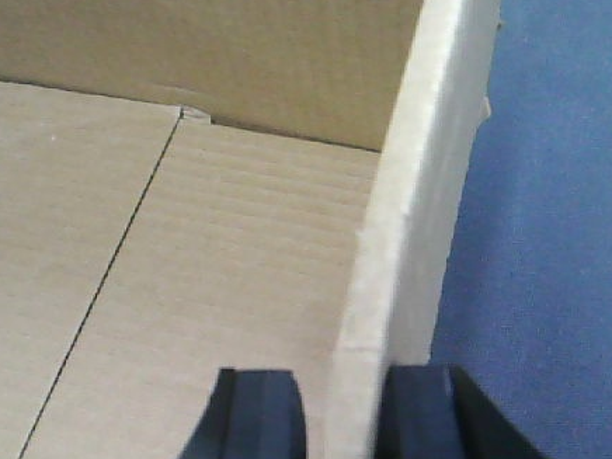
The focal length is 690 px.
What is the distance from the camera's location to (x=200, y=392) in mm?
293

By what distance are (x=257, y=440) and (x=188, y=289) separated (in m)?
0.230

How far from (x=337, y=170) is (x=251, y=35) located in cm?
8.1

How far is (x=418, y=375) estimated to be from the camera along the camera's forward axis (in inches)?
3.86

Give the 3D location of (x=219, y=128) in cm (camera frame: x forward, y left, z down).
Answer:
(35.3, 4.4, -5.1)

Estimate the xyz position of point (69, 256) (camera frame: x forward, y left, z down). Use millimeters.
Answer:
(332, 111, 13)

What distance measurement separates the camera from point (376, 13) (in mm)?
255

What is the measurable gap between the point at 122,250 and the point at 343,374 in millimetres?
257

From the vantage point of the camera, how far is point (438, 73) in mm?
103

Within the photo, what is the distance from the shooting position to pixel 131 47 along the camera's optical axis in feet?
1.060

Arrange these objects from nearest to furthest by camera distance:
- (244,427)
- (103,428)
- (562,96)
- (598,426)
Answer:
1. (244,427)
2. (103,428)
3. (598,426)
4. (562,96)

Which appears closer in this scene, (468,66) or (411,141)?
(411,141)

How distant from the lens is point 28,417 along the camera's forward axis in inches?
11.72

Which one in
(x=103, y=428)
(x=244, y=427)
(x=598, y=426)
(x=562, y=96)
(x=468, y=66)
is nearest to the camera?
(x=244, y=427)

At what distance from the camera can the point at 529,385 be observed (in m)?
0.452

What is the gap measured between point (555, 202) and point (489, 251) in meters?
0.080

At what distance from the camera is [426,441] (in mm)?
88

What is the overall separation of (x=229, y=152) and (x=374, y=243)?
0.262 metres

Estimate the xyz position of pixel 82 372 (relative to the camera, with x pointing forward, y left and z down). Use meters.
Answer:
(0.304, 0.096, 0.062)

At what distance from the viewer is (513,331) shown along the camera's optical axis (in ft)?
1.540

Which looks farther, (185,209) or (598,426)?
(598,426)

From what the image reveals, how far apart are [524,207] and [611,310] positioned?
0.094 m

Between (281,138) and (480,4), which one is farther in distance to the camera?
(281,138)
